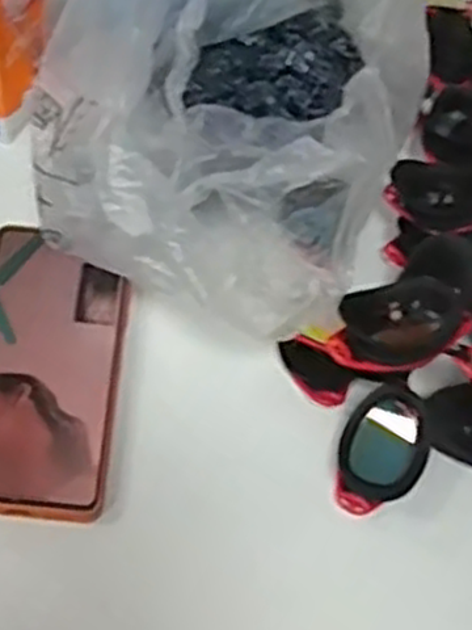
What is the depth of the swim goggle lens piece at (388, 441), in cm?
45.1
